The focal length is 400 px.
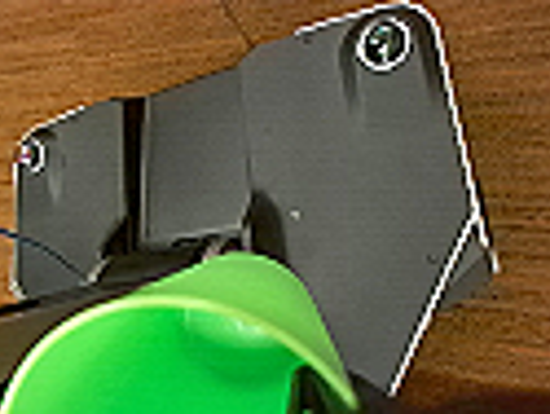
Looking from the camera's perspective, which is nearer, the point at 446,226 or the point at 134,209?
the point at 446,226

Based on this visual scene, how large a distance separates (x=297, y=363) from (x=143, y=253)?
1.187ft

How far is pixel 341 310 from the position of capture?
414mm

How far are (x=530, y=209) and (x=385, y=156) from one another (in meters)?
0.243

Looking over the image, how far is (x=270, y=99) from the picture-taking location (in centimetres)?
47.0

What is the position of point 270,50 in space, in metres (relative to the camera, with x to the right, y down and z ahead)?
(-0.006, -0.188, 0.476)

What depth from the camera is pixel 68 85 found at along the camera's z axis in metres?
0.881

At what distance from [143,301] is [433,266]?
13.47 inches

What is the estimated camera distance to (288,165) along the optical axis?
1.484ft

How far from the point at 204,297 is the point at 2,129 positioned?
3.628 feet

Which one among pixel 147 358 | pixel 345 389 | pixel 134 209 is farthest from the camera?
pixel 134 209

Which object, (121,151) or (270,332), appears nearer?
(270,332)

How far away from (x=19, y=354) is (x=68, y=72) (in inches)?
34.56

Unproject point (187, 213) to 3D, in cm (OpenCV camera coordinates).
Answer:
(-12.4, 0.9, 55.5)

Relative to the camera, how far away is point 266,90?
18.63 inches

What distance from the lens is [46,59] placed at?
3.312 feet

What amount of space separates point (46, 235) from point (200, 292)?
1.982 feet

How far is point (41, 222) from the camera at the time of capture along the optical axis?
2.025 ft

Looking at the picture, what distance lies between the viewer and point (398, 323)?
39.2 cm

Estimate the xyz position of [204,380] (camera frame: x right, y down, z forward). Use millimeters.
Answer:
(-29, 71, 160)

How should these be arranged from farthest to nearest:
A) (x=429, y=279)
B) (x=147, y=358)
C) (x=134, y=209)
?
(x=134, y=209), (x=429, y=279), (x=147, y=358)

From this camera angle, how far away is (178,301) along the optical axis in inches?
4.06

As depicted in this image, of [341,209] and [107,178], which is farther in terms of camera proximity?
[107,178]
